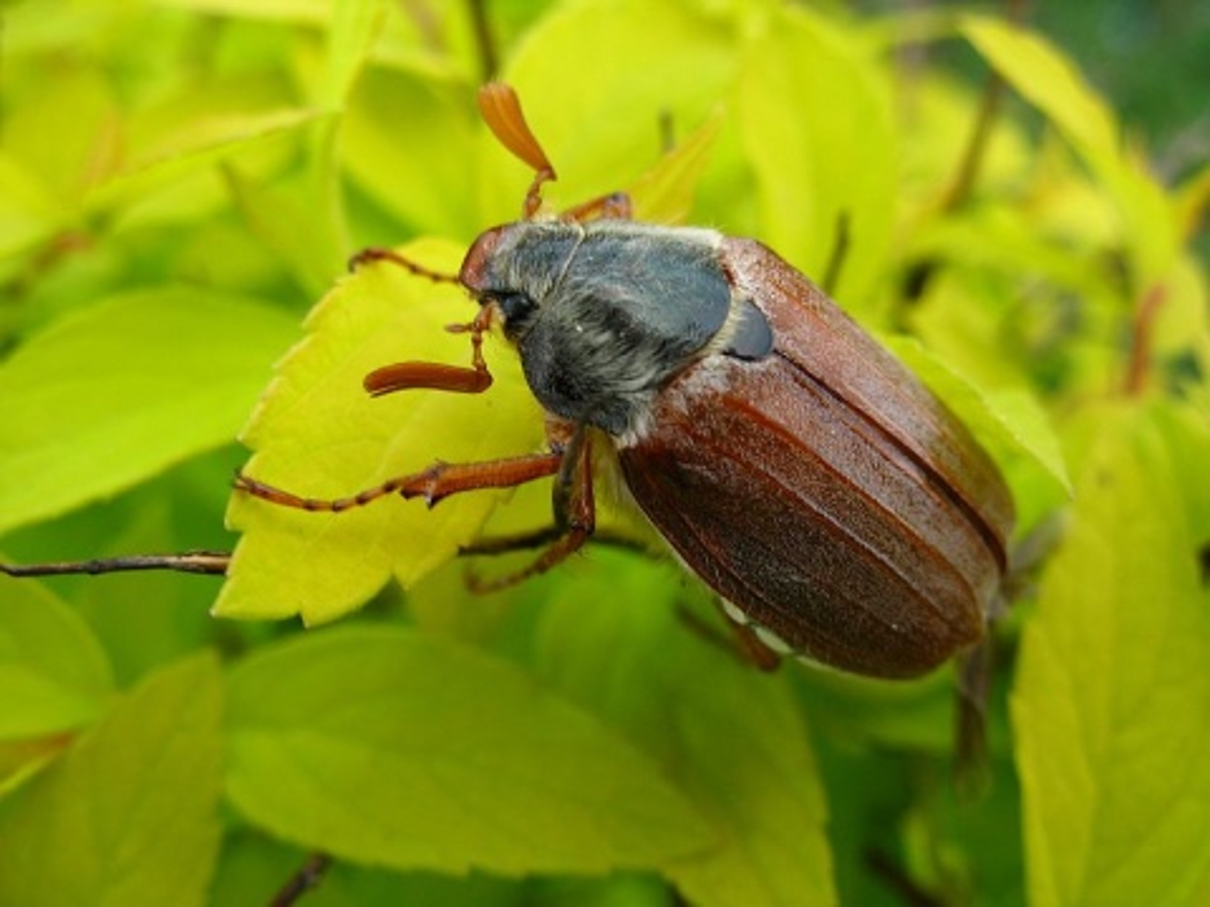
> From the camera, how far is the spot at 641,238, in centimeters? A rough figure will do.
approximately 8 cm
> From the camera, how far is the green leaf @ 439,764, in centimeters? A rough figure will do.
approximately 8 cm
> What's the distance from my viewpoint to the brown beetle @ 722,427, in centimeters? A rough figure will do.
approximately 8 cm
> How far is the spot at 742,361 from me, looking through this camera, in centimeters? A rough figure will do.
approximately 8 cm
